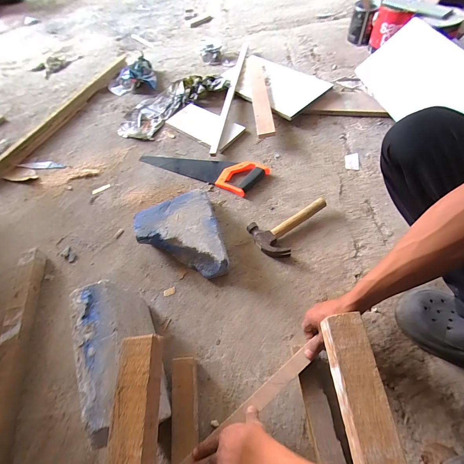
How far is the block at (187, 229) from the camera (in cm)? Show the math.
Edges: (181, 194), (209, 279)
Real size ≈ 23.1 cm
Size in pixels = sqrt((209 - 181)^2 + (279 - 194)^2) = 89 px
Focal length ≈ 260 px
Distance from the camera = focal length * real size / size in pixels = 260 * 23.1 / 89 = 67.5 cm
